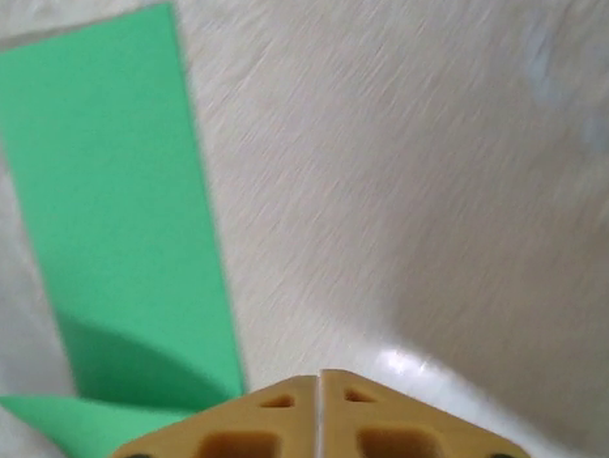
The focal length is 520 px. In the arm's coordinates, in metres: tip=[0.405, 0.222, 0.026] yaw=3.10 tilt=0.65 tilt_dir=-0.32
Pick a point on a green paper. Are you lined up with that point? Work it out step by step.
Green paper: pixel (90, 102)
Going straight down, the gripper lands at: (366, 358)
Error right in the picture ≈ -0.088 m
Error up in the picture ≈ 0.047 m
Picture right, in the arm's axes = (cos(yaw), sin(yaw)) = (cos(3.10), sin(3.10)) = (-0.999, 0.042)
Picture up, in the arm's axes = (-sin(yaw), cos(yaw)) = (-0.042, -0.999)
Move = error right * picture right + error up * picture up = -0.088 * (-0.999, 0.042) + 0.047 * (-0.042, -0.999) = (0.086, -0.051) m
Goal = tip + move = (0.405, 0.222) + (0.086, -0.051) = (0.491, 0.171) m
Length of the move = sqrt(0.086^2 + (-0.051)^2) = 0.100 m
Lined up (within 0.02 m)? 0.100 >= 0.02, so no
